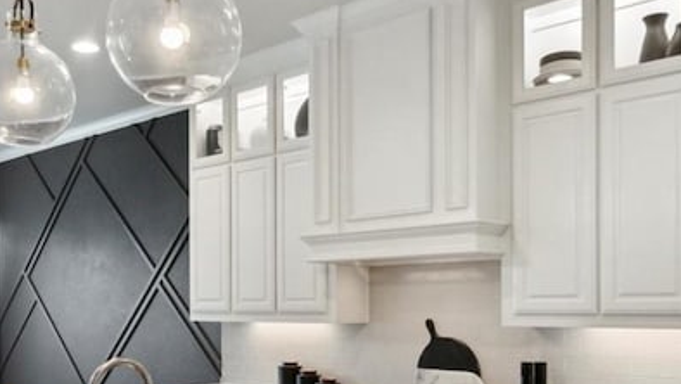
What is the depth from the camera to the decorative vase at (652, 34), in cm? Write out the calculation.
Opposite edges: (656, 12), (652, 61)
True size across the view ≈ 20.2 cm
Size in pixels = sqrt((656 - 652)^2 + (61 - 12)^2) = 49 px
Focal length ≈ 770 px
Distance from the camera = focal length * true size / size in pixels = 770 * 20.2 / 49 = 317.4 cm
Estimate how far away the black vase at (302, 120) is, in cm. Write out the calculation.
Opposite edges: (303, 99), (303, 137)
True size across the view ≈ 21.7 cm
Size in pixels = 137 - 99 = 38 px
Distance from the camera = focal length * true size / size in pixels = 770 * 21.7 / 38 = 439.7 cm
